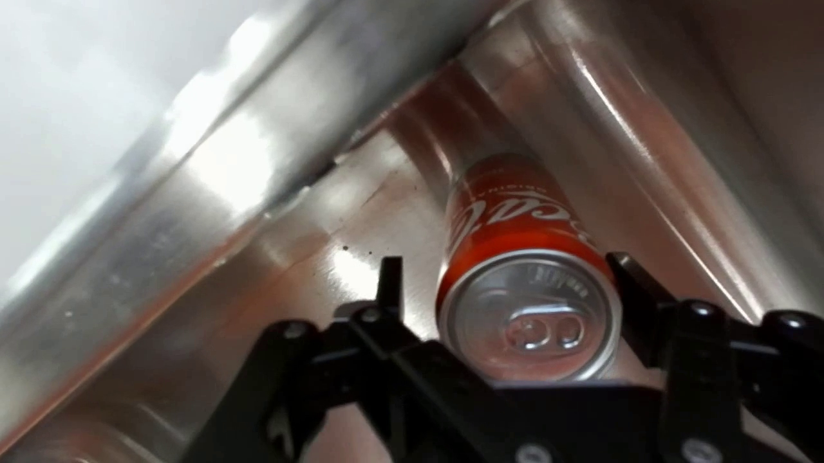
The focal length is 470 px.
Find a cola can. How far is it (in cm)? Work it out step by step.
Position in the image: (515, 225)
Edge pixels: (441, 266), (607, 266)
Size in pixels = 607 − 441 = 166 px
Actual size ≈ 4.9 cm
Distance from the camera = focal length × actual size ÷ size in pixels = 470 × 4.9 ÷ 166 = 13.9 cm
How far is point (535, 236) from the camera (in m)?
0.136
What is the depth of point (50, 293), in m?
0.133
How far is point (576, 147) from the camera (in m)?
0.210
